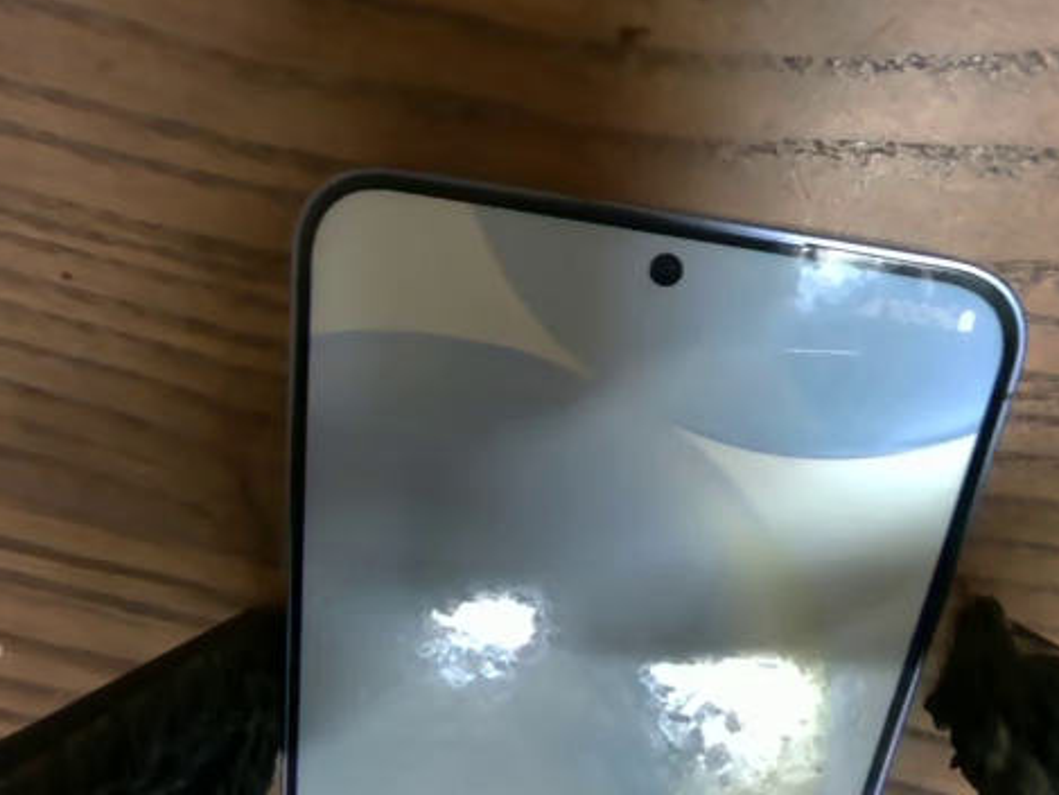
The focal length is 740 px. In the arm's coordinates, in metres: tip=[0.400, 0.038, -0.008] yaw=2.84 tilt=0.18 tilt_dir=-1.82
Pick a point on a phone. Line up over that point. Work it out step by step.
Phone: pixel (633, 479)
Spot straight below the gripper: (626, 649)
Error right in the image ≈ 0.001 m
Error up in the image ≈ 0.027 m
Image right, in the arm's axes = (cos(yaw), sin(yaw)) = (cos(2.84), sin(2.84)) = (-0.955, 0.297)
Image up, in the arm's axes = (-sin(yaw), cos(yaw)) = (-0.297, -0.955)
Move = error right × image right + error up × image up = 0.001 × (-0.955, 0.297) + 0.027 × (-0.297, -0.955) = (-0.009, -0.025) m
Target = tip + move = (0.400, 0.038) + (-0.009, -0.025) = (0.391, 0.013) m
Length of the move = √((-0.009)² + (-0.025)²) = 0.027 m
Lined up before moving (within 0.02 m)? 0.027 ≥ 0.02, so no
